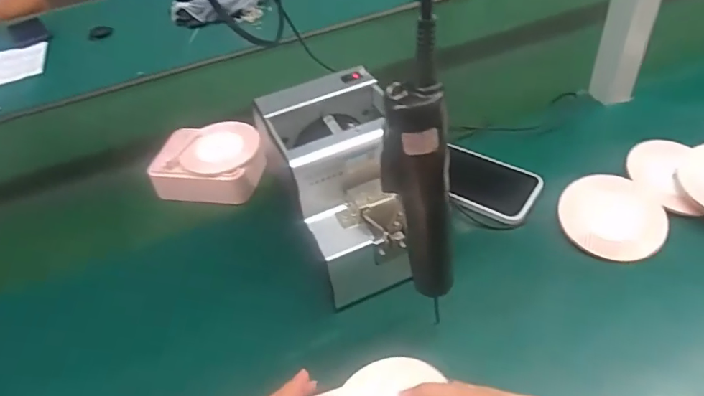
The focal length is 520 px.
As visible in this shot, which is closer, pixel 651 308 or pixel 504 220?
pixel 651 308

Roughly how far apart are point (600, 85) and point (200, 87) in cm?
63.3

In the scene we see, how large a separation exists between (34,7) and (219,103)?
632 millimetres

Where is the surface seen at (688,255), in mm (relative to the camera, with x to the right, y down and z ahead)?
(327, 56, 511)

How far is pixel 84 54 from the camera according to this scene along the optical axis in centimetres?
95.9

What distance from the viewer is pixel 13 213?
2.058 ft

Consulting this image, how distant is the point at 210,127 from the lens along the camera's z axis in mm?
660

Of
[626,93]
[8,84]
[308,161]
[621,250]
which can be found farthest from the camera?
[8,84]

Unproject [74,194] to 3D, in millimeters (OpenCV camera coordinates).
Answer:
(-348, -5, 647)

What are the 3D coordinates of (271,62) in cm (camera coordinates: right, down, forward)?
(-14.7, -24.6, 93.3)

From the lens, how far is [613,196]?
1.795 feet

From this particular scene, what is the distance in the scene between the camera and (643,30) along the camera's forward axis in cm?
61.7

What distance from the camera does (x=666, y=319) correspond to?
47.9 cm

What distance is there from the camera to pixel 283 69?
0.940 metres

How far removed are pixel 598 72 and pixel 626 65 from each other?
0.035 metres

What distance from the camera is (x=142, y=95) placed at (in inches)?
34.15

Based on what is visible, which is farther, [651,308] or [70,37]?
[70,37]

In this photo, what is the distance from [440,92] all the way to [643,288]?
33.2 cm

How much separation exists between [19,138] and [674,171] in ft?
4.959

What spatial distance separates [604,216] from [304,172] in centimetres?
31.3

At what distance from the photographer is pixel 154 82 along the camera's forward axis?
34.43 inches

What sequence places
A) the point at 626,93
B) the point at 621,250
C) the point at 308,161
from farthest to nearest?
1. the point at 626,93
2. the point at 621,250
3. the point at 308,161

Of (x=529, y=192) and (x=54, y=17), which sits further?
(x=54, y=17)
